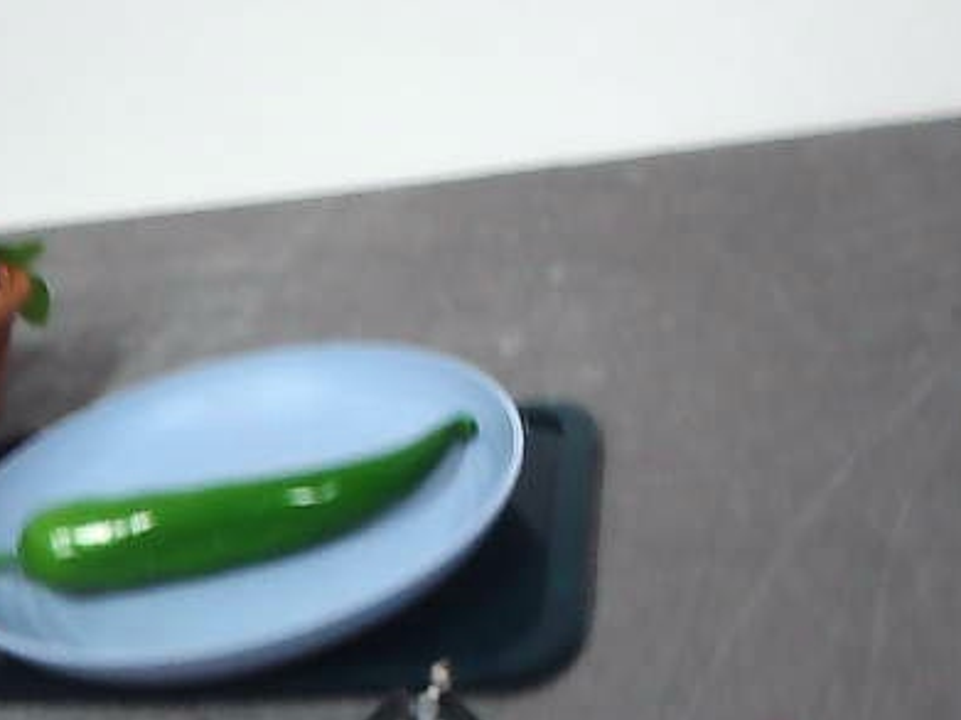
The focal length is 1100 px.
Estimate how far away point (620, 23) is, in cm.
67.5
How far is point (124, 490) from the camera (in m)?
0.42
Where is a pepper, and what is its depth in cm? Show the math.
Pixel: (114, 544)
Opposite edges: (227, 485), (245, 564)
Size in pixels = sqrt((245 - 227)^2 + (564 - 485)^2) = 81 px
Real size ≈ 2.7 cm
Distance from the camera = focal length * real size / size in pixels = 1100 * 2.7 / 81 = 36.7 cm
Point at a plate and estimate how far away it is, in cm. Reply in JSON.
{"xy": [266, 411], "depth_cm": 45.2}
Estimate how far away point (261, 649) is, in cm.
31.0
